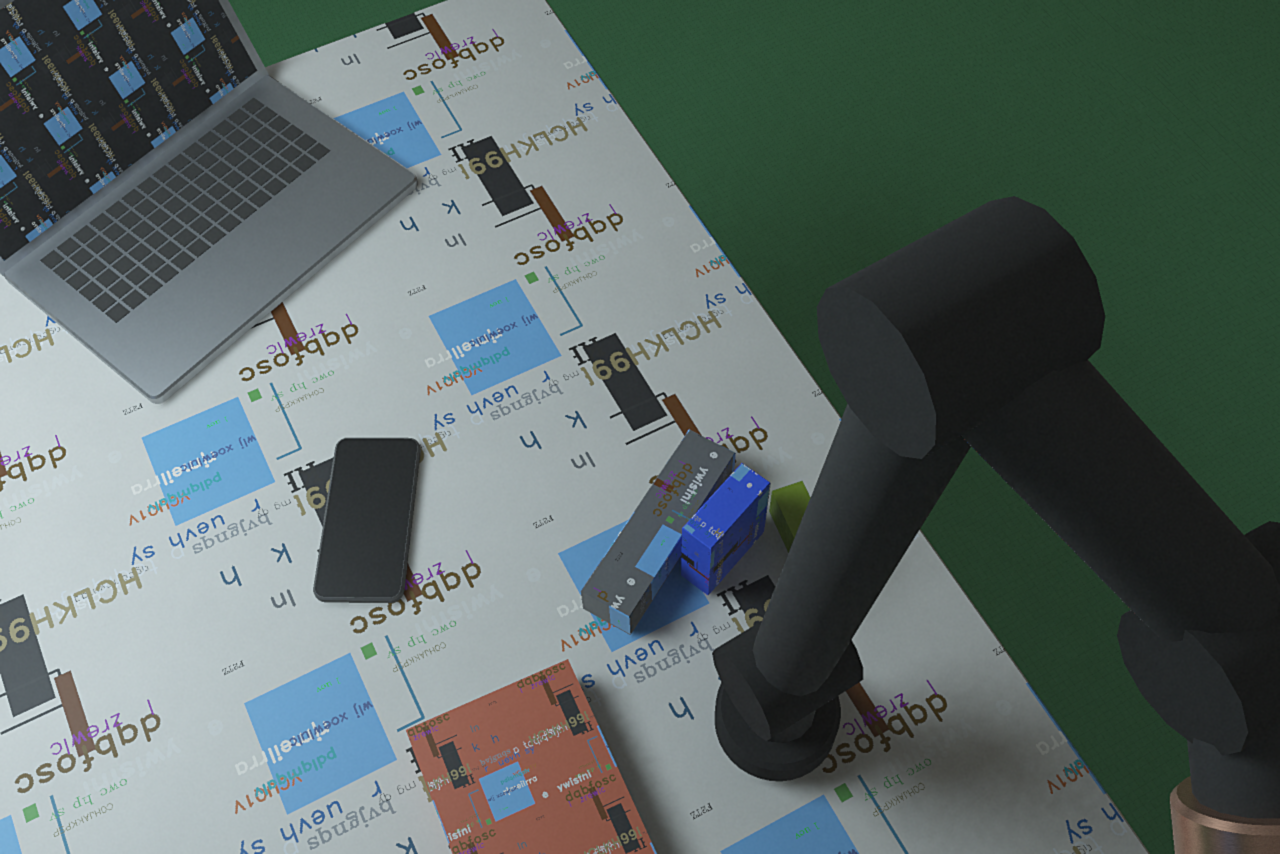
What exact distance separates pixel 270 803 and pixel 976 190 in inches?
70.52

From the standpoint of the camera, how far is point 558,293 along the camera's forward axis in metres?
1.223

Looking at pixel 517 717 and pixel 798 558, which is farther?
pixel 517 717

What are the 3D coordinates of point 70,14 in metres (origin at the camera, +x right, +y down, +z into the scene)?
(-0.507, -0.367, 1.192)

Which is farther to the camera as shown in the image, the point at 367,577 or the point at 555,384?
the point at 555,384

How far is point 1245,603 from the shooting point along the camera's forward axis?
533mm

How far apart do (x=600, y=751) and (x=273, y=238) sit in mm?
584

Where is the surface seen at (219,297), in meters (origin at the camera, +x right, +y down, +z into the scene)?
(-0.381, -0.117, 1.212)

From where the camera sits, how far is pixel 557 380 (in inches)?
46.24

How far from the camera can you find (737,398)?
1.162 metres

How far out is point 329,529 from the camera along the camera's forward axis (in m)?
1.095

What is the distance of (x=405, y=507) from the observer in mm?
1104

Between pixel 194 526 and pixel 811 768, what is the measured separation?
0.537 metres

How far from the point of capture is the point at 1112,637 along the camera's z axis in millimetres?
1955

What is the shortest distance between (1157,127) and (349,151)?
1.713m

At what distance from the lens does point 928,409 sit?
461 mm
